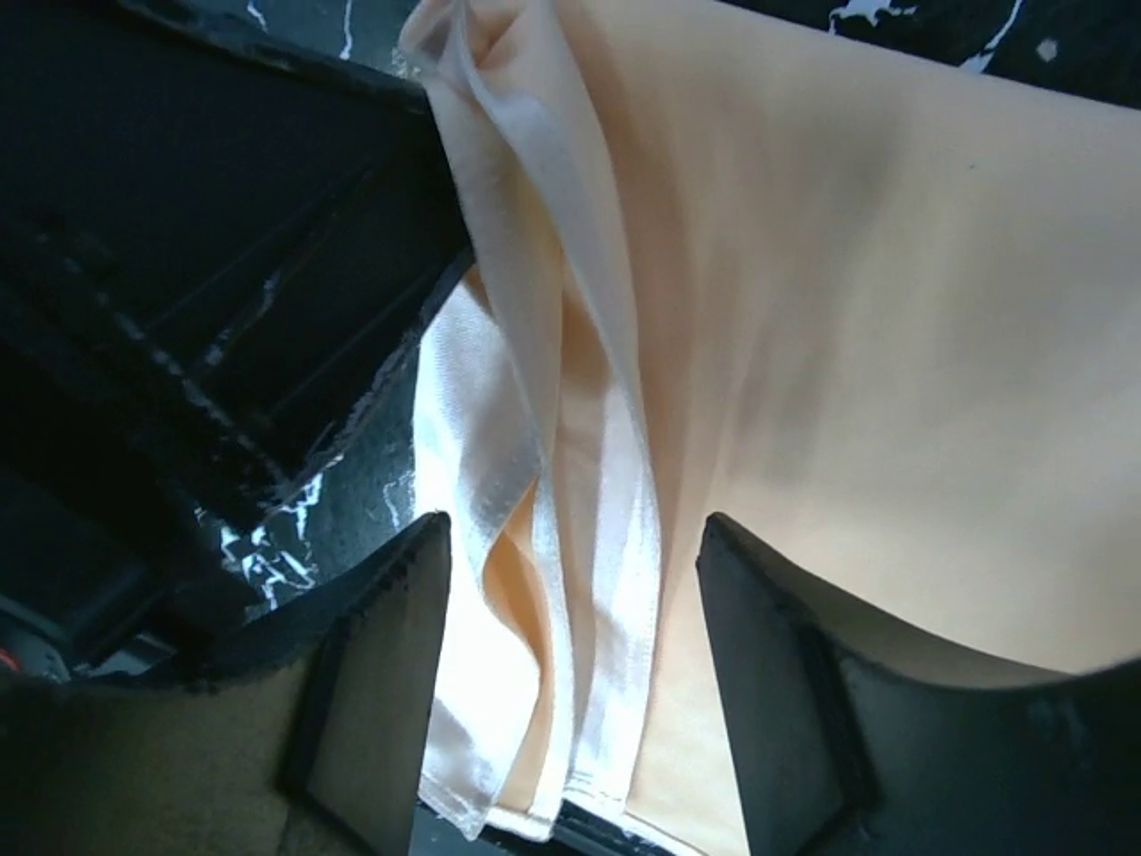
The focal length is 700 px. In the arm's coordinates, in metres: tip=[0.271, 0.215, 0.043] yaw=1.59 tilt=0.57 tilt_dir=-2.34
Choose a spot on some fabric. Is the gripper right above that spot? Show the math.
Fabric: pixel (806, 289)
Where the gripper would land: (622, 461)
Offset right in the image ≈ 0.038 m
Offset up in the image ≈ 0.047 m
Image right, in the arm's axes = (cos(yaw), sin(yaw)) = (cos(1.59), sin(1.59)) = (-0.019, 1.000)
Image up, in the arm's axes = (-sin(yaw), cos(yaw)) = (-1.000, -0.019)
Move = offset right × image right + offset up × image up = 0.038 × (-0.019, 1.000) + 0.047 × (-1.000, -0.019) = (-0.048, 0.037) m
Goal = tip + move = (0.271, 0.215) + (-0.048, 0.037) = (0.223, 0.252) m
Length of the move = √((-0.048)² + 0.037²) = 0.061 m
Lined up (within 0.02 m)? 0.061 ≥ 0.02, so no
